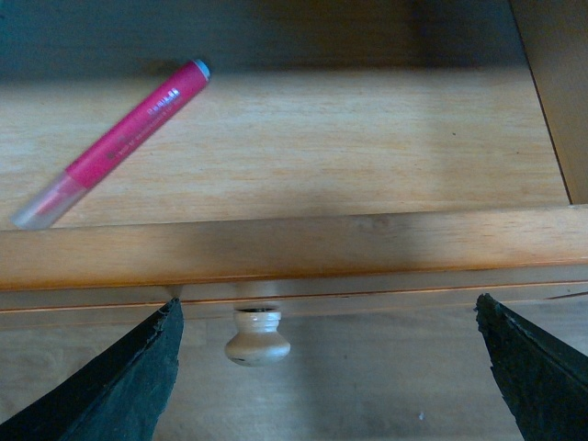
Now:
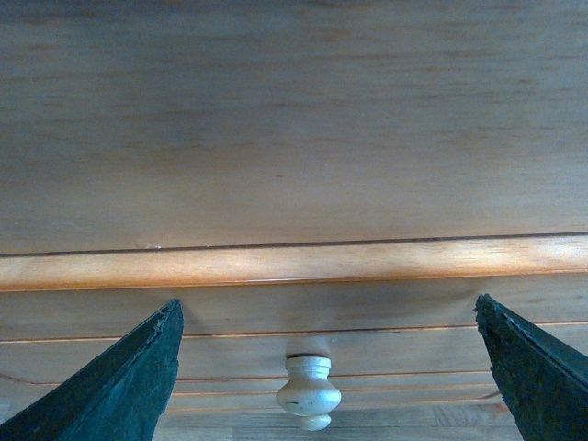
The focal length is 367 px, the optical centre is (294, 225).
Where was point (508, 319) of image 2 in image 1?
on the gripper
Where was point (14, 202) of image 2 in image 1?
out of view
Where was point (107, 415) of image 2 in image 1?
on the gripper
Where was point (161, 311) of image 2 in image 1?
on the gripper
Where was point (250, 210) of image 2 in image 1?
out of view
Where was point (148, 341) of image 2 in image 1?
on the gripper
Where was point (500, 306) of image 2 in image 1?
on the gripper
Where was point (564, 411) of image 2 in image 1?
on the gripper
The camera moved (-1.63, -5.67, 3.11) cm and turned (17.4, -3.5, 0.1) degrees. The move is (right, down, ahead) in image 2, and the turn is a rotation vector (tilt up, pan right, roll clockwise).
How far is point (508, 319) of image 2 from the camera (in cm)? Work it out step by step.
Match in image 1: it moves with the camera, so can't triangulate
Depth by eye ~ 8.3 cm
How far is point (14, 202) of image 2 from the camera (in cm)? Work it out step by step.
Match in image 1: out of view, so can't triangulate
Depth by eye ~ 7.2 cm
